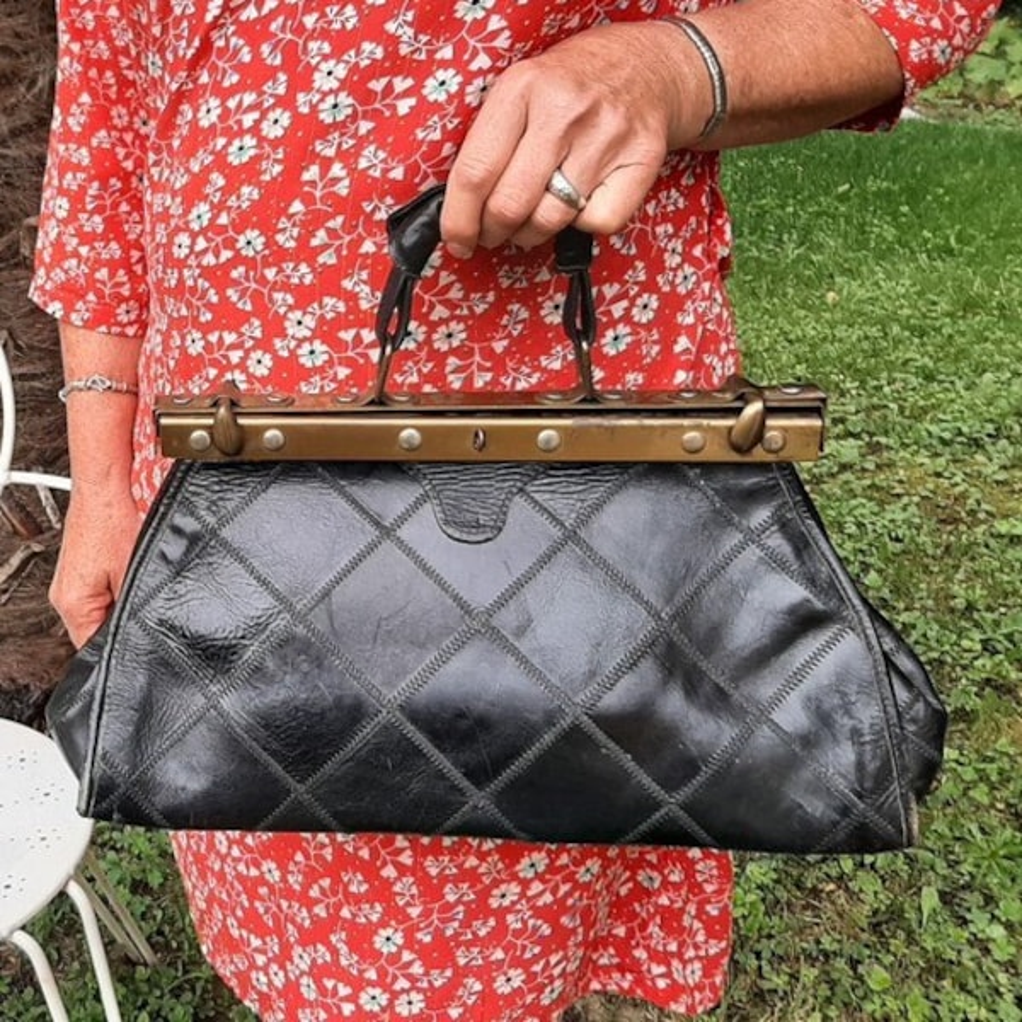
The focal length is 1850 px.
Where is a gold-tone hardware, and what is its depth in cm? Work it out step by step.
Location: (503, 426)
Endpoints: (160, 426), (820, 426)
Size in pixels = 820 - 160 = 660 px
Physical size ~ 28.9 cm
Distance from the camera = focal length * physical size / size in pixels = 1850 * 28.9 / 660 = 81.0 cm
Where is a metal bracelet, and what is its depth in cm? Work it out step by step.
Location: (711, 70)
Endpoints: (688, 21), (719, 128)
Size in pixels = sqrt((719 - 688)**2 + (128 - 21)**2) = 111 px
Physical size ~ 5.1 cm
Distance from the camera = focal length * physical size / size in pixels = 1850 * 5.1 / 111 = 85.0 cm
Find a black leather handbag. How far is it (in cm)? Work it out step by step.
Location: (499, 620)
Endpoints: (118, 607), (922, 668)
Size in pixels = sqrt((922 - 118)**2 + (668 - 607)**2) = 806 px
Physical size ~ 36.7 cm
Distance from the camera = focal length * physical size / size in pixels = 1850 * 36.7 / 806 = 84.2 cm
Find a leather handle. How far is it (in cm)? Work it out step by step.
Location: (413, 264)
Endpoints: (390, 271), (595, 304)
Size in pixels = sqrt((595 - 390)**2 + (304 - 271)**2) = 208 px
Physical size ~ 9.1 cm
Distance from the camera = focal length * physical size / size in pixels = 1850 * 9.1 / 208 = 80.9 cm
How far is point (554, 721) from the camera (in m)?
0.846
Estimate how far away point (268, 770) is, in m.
0.863
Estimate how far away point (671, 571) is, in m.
0.840
